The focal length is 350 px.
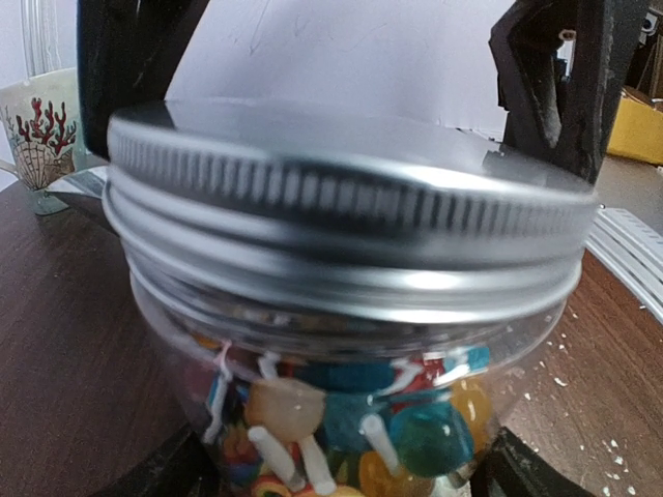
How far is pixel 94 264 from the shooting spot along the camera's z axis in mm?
202

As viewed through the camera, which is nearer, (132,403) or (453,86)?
(132,403)

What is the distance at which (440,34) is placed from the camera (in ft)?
1.612

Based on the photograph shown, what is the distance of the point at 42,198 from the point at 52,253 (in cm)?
10.1

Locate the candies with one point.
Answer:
(425, 435)

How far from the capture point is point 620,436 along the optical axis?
0.341ft

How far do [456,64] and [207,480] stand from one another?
2.124ft

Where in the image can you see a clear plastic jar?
(342, 414)

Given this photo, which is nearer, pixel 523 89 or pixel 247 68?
pixel 523 89

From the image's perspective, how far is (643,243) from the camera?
24.5 cm

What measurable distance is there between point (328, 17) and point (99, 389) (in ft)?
1.842

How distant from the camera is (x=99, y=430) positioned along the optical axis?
0.106m

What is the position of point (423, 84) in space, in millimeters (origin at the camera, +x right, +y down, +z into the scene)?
(143, -301, 539)

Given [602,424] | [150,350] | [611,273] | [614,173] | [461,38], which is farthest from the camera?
[461,38]

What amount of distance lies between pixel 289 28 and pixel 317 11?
0.052m

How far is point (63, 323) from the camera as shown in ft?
0.502

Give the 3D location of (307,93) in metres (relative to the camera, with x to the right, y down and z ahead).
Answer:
(-0.055, -0.271, 0.527)

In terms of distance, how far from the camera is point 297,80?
51.4 centimetres

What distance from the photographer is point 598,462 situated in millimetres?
97
